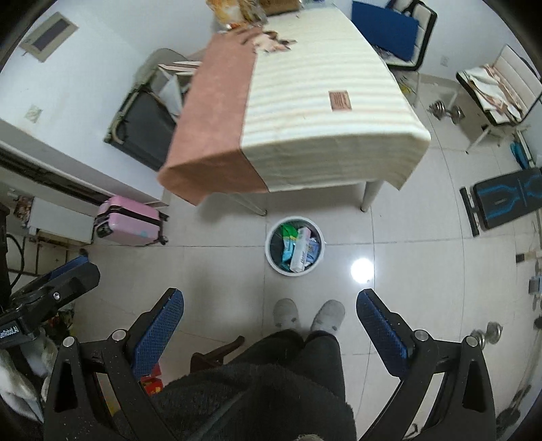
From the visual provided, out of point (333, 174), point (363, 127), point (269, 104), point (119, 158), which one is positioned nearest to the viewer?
point (363, 127)

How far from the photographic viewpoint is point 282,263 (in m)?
0.906

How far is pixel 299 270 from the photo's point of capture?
33.17 inches

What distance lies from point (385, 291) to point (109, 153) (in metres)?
1.779

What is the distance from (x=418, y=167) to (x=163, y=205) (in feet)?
5.980

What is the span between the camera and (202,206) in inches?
54.60

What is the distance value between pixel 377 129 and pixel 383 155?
0.101 meters

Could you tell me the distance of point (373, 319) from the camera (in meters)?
0.090

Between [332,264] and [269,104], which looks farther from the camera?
[332,264]

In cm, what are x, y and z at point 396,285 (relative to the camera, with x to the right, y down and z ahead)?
(66.3, 28.7, 91.4)

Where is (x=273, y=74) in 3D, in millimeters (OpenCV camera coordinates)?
(13, -497, 533)

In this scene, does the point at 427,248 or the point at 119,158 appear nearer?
the point at 427,248

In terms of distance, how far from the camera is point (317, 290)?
1.042 m

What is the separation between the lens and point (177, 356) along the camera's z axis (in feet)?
3.972

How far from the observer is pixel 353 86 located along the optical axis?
1.436 ft

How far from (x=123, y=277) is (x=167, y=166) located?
1543mm

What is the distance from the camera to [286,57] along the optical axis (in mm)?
542

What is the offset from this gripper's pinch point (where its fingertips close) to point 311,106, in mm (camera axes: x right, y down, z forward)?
(107, -355, 331)

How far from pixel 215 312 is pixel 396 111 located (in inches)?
51.58

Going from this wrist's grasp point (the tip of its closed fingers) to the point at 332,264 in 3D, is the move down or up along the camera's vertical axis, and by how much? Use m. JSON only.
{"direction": "down", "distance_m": 0.141}

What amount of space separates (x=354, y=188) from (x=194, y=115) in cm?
89.6

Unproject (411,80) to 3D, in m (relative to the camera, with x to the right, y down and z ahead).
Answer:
(1.086, -1.148, 1.005)

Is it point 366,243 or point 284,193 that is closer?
point 366,243

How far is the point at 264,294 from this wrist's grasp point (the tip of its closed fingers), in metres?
1.046

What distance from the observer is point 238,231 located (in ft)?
4.129

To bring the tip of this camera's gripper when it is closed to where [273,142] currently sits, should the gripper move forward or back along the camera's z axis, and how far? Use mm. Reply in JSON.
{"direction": "forward", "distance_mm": 342}

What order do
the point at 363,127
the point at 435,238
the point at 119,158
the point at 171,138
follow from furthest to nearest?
1. the point at 171,138
2. the point at 119,158
3. the point at 435,238
4. the point at 363,127
